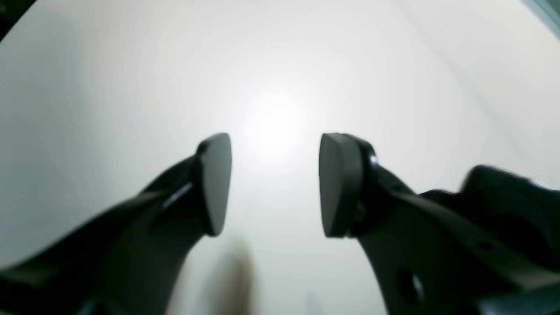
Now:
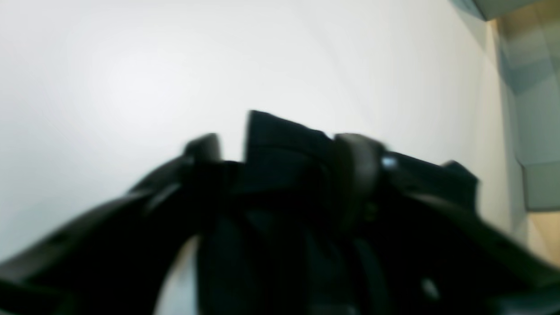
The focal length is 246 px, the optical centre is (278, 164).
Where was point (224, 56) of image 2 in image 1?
[424, 121]
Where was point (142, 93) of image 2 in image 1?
[384, 144]
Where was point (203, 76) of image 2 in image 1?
[413, 134]
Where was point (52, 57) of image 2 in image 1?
[348, 127]
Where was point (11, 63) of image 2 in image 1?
[335, 131]
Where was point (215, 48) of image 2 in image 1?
[418, 116]
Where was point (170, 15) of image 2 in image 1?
[394, 100]
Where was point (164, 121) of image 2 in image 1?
[395, 160]
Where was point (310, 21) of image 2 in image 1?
[479, 91]
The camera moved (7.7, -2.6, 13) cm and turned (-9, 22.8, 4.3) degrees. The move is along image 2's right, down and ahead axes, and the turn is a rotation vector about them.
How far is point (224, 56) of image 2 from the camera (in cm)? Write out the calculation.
Same point in image 1: (424, 121)
Lens distortion: small
With the camera's turn undone = (424, 121) rotated by (9, -22.8, -4.3) degrees = (311, 81)
Disparity in x = 311 − 224 = 87 px
Pixels from centre = 311 − 278 = 33 px
Depth = (focal length × move right − pixels from centre × move ahead) / disparity = (246 × 7.7 − 33 × 13) / 87 = (1894.2 − 429) / 87 = 1465.2 / 87 = 16.8 cm
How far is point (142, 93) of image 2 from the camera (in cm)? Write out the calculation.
Same point in image 1: (384, 144)
Lens distortion: small
With the camera's turn undone = (384, 144) rotated by (9, -22.8, -4.3) degrees = (278, 103)
Disparity in x = 278 − 142 = 136 px
Pixels from centre = 278 − 278 = 0 px
Depth = (focal length × move right − pixels from centre × move ahead) / disparity = (246 × 7.7 − 0 × 13) / 136 = (1894.2 − 0) / 136 = 1894.2 / 136 = 13.9 cm
